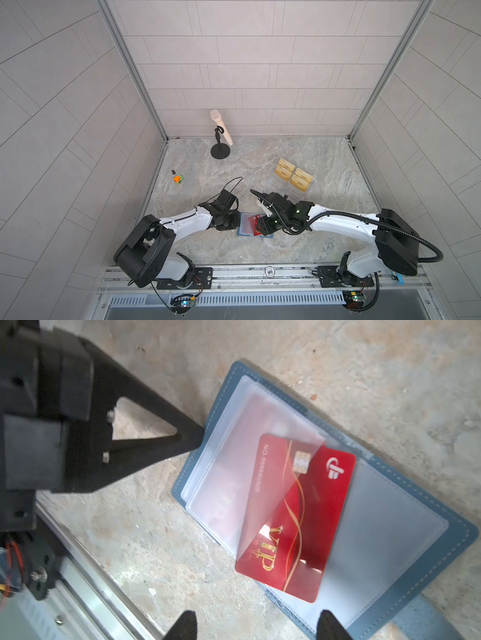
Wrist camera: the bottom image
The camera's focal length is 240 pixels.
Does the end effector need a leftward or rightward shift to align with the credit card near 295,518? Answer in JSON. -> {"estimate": "right"}
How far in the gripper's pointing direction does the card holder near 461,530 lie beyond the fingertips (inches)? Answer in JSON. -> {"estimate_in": 1.2}
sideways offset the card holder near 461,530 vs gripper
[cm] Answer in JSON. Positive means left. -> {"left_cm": -10.2}
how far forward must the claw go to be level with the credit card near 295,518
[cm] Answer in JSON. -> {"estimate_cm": 5.5}
